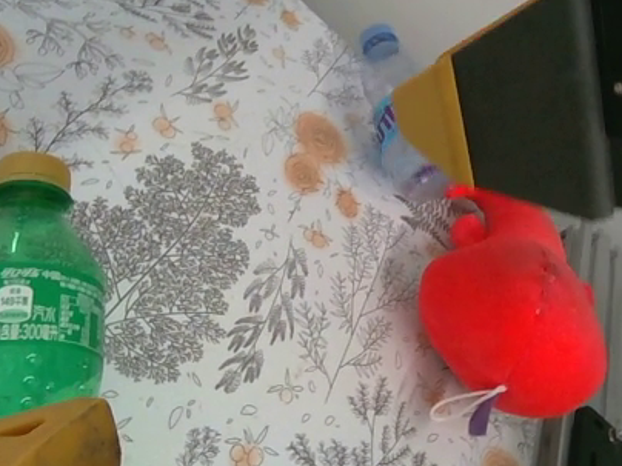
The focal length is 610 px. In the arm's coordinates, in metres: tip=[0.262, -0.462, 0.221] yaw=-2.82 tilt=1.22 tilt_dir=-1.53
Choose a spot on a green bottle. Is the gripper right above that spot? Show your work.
Green bottle: pixel (5, 316)
Where the gripper would land: below the image
Offset right in the image ≈ -0.051 m
Offset up in the image ≈ 0.068 m
Image right, in the arm's axes = (cos(yaw), sin(yaw)) = (cos(-2.82), sin(-2.82)) = (-0.949, -0.316)
Image up, in the arm's axes = (-sin(yaw), cos(yaw)) = (0.316, -0.949)
Move = offset right × image right + offset up × image up = -0.051 × (-0.949, -0.316) + 0.068 × (0.316, -0.949) = (0.070, -0.048) m
Goal = tip + move = (0.262, -0.462) + (0.070, -0.048) = (0.332, -0.510) m
Distance to move = √(0.070² + (-0.048)²) = 0.085 m
Lined up (within 0.02 m)? 0.085 ≥ 0.02, so no
